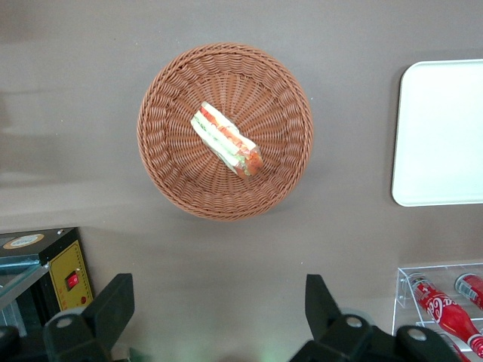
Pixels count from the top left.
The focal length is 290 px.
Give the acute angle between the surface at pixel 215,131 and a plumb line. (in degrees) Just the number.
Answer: 42
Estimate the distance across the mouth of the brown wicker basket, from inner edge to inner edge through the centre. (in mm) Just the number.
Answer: 273
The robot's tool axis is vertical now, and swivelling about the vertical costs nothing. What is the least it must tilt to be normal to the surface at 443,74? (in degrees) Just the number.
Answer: 0
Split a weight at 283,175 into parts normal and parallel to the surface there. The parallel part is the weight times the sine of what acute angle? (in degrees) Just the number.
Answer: 59
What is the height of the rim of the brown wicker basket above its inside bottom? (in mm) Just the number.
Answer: 48
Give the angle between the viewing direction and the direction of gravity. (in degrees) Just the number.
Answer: 13
